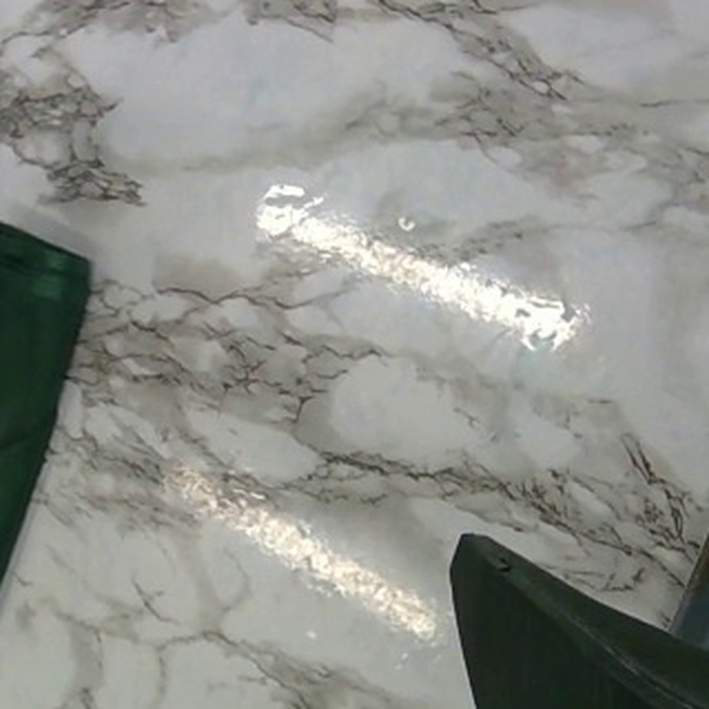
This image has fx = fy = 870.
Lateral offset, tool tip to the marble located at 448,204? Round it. Right 0.10 m
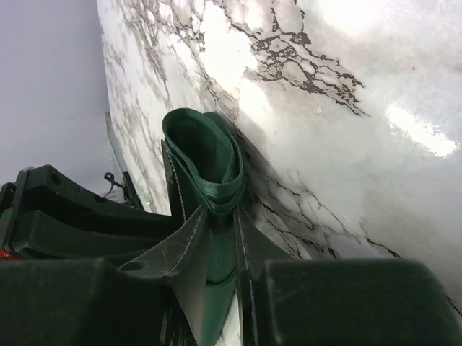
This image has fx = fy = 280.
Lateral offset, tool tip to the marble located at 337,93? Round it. Right 0.04 m
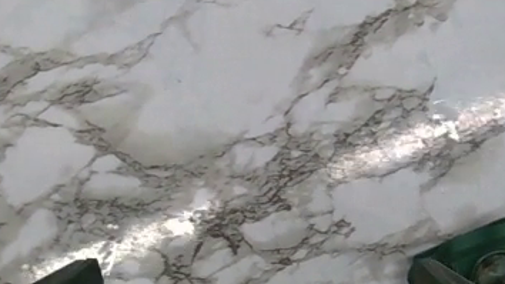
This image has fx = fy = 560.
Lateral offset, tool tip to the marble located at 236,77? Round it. Left 0.02 m
